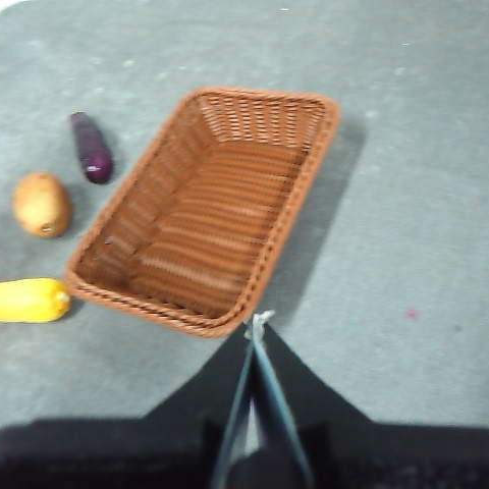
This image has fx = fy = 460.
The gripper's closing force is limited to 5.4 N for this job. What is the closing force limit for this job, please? 5.4 N
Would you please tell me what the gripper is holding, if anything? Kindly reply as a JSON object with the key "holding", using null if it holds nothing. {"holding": null}
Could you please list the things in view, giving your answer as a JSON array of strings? ["brown woven basket", "dark purple elongated object", "yellow elongated object", "tan rounded object", "grey surface", "gripper"]
What's the left-right separation from the fingertips to the point at (13, 302)? Roughly is fine. Centering the tool tip on the point at (13, 302) calls for a sideways translation of 234 mm to the left.
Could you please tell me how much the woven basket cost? Can't tell from the photo.
